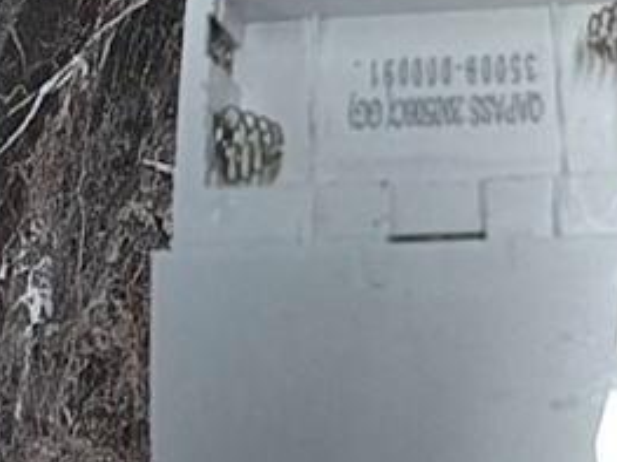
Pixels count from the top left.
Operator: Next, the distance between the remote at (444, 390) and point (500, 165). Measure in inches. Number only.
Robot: 0.9
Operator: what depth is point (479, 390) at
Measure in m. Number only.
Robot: 0.067
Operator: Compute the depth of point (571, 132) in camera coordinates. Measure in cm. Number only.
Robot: 7.3
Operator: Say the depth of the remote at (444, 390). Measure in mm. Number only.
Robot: 68
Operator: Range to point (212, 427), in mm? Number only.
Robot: 73
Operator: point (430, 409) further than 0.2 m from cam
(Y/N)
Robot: N
